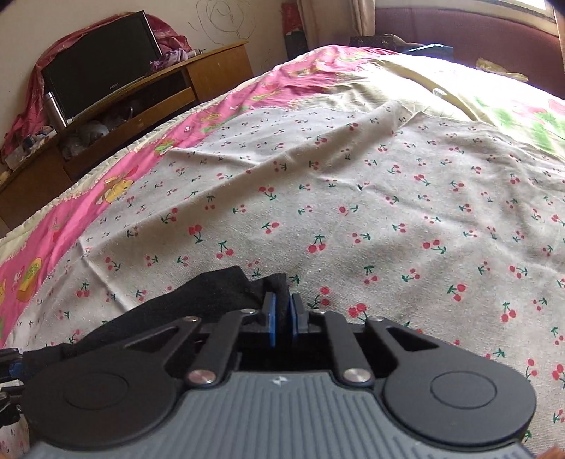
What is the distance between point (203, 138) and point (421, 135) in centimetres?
32.5

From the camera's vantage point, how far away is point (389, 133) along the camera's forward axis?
279mm

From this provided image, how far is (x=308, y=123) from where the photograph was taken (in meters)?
0.34

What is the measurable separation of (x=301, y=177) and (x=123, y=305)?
0.660ft

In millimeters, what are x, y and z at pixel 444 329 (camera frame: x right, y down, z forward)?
(100, 55, 128)

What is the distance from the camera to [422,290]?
5.91 inches

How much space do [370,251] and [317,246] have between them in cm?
3.9

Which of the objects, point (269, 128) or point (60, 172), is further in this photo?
point (60, 172)

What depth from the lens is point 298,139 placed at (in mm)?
300

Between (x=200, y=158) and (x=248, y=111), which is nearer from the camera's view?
(x=200, y=158)

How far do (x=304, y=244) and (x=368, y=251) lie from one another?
0.05 metres

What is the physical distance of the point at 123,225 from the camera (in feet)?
0.88

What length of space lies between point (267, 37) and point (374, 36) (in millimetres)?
870

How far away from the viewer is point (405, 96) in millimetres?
350

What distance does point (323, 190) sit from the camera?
0.763ft

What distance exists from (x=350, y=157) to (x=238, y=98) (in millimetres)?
485

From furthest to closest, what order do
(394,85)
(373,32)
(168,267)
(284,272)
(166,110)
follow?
(373,32)
(166,110)
(394,85)
(168,267)
(284,272)

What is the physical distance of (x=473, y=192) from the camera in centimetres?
19.1

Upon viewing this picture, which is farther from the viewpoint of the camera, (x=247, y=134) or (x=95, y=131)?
(x=95, y=131)

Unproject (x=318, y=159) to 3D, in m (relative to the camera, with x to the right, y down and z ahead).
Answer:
(0.040, -0.079, 0.256)

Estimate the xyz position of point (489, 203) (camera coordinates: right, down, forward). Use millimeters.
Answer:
(189, -30, 179)

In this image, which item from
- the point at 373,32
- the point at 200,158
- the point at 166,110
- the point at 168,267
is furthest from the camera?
the point at 373,32

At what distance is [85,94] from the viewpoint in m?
0.88
